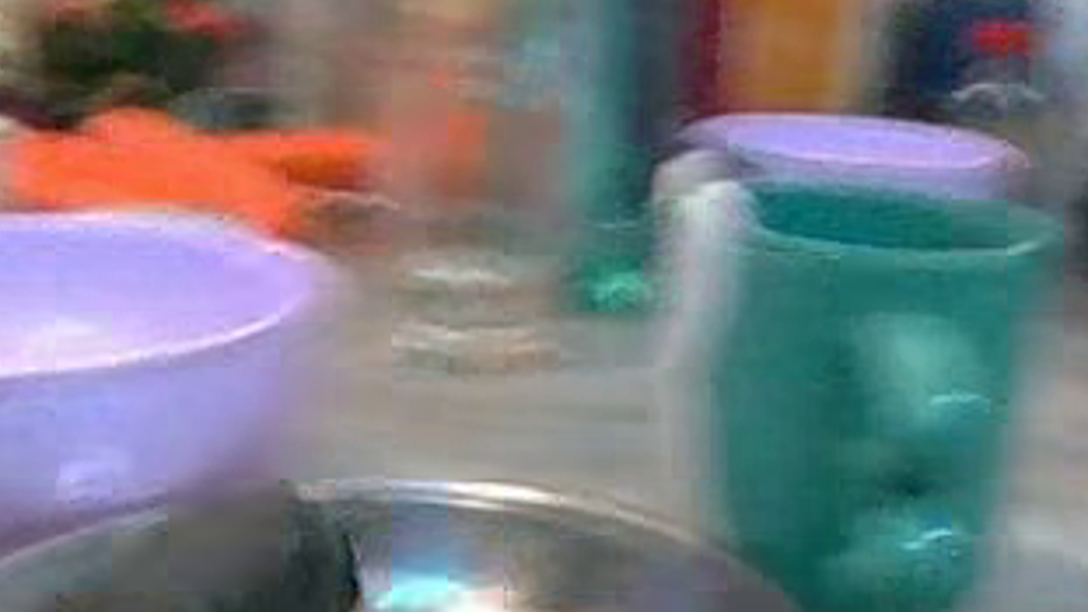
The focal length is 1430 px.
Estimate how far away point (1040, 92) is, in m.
0.69
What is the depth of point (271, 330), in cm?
29.3
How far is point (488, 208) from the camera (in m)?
0.47
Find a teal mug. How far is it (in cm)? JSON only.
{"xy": [848, 333], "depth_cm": 26.3}
